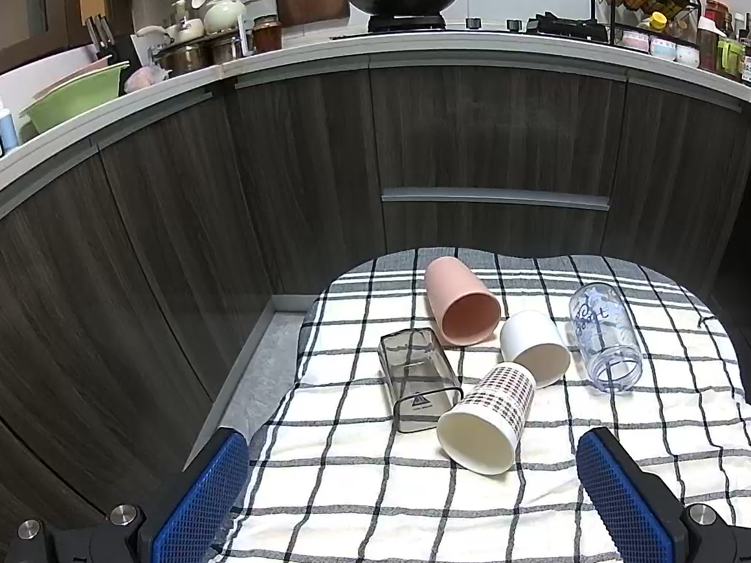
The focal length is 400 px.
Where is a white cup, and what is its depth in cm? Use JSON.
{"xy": [530, 338], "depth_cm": 38.0}
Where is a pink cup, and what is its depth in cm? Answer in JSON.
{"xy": [461, 318], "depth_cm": 47.3}
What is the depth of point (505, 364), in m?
0.38
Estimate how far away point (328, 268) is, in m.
1.14
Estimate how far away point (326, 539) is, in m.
0.29
